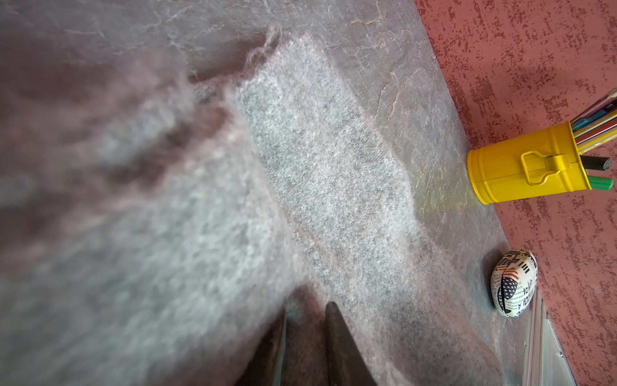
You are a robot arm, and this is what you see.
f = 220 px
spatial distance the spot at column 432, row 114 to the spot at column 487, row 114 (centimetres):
18.6
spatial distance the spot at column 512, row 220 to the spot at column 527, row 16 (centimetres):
34.1
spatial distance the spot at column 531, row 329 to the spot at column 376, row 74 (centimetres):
49.8
